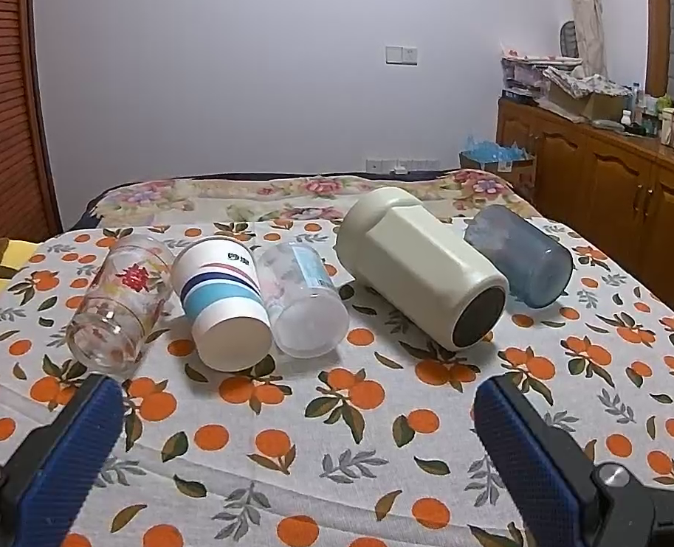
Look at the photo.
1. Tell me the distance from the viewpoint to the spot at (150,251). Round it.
0.34 m
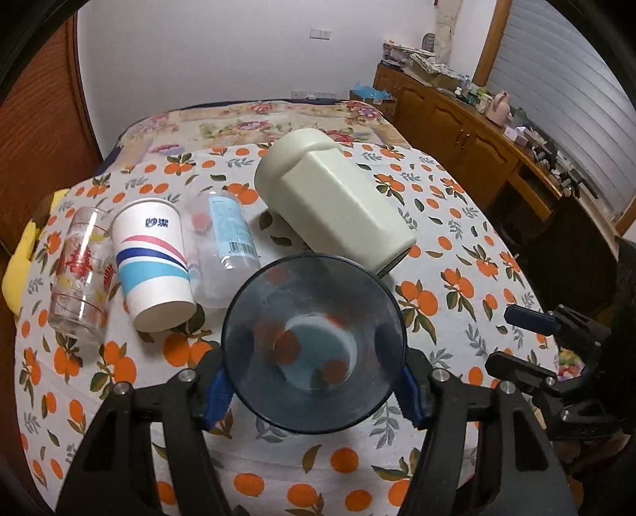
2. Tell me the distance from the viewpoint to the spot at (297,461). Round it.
0.13 m
